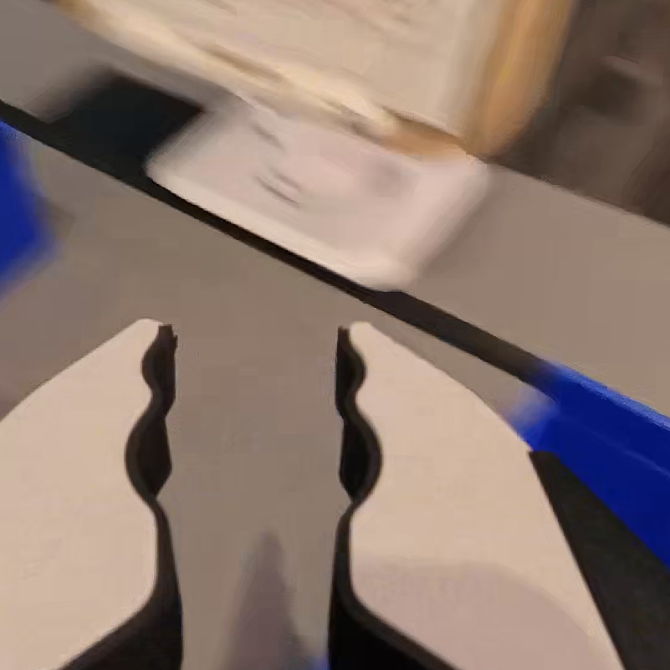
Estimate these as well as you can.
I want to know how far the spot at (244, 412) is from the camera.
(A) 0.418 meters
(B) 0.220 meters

(A) 0.418 meters

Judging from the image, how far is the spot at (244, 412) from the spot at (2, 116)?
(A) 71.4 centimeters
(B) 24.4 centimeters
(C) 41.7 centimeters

(C) 41.7 centimeters

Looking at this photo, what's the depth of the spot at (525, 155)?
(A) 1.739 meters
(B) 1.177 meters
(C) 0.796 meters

(A) 1.739 meters

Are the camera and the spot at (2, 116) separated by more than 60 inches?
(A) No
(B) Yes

(A) No

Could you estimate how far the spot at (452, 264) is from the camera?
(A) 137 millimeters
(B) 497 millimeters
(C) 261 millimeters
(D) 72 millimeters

(B) 497 millimeters

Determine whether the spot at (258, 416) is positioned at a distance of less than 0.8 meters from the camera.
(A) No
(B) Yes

(B) Yes

